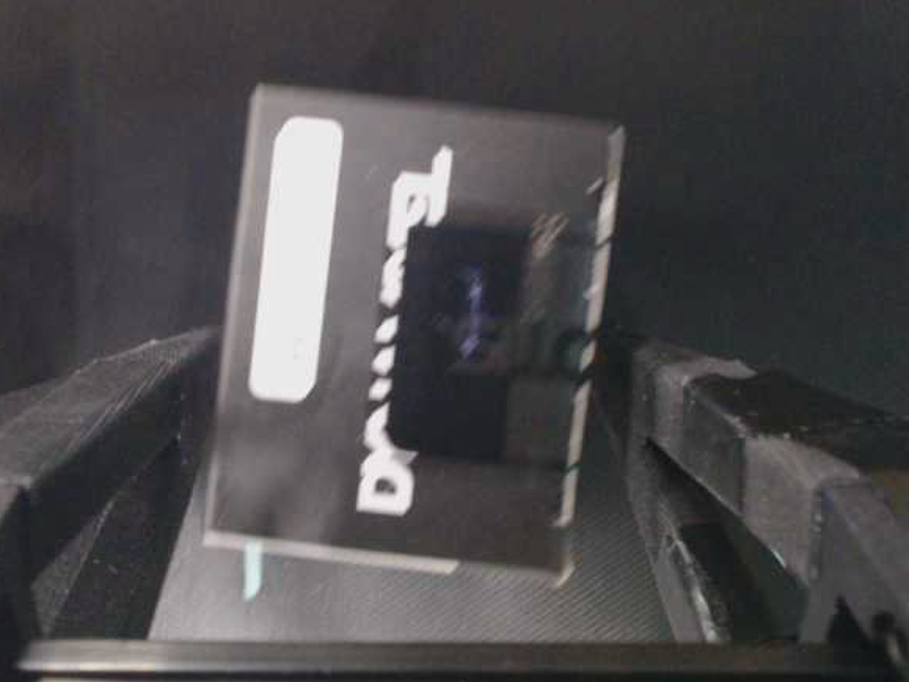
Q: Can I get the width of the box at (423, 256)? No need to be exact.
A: 48 mm
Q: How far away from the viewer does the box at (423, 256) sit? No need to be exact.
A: 134 mm
